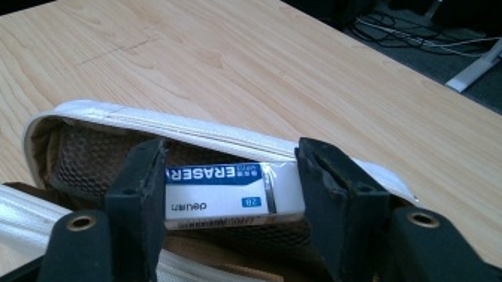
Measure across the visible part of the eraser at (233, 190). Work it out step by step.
Actual size ≈ 1.9 cm
Edge pixels: (232, 164), (235, 226)
Size in the image = √((235 - 232)² + (226 - 164)²) = 62 px
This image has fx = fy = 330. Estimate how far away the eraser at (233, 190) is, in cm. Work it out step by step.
Depth = focal length × actual size / size in the image = 330 × 1.9 / 62 = 10.1 cm
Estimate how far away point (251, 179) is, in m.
0.102
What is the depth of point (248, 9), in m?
0.457
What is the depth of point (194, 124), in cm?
16.4
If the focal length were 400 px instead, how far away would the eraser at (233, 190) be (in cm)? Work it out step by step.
Depth = focal length × actual size / size in the image = 400 × 1.9 / 62 = 12.3 cm
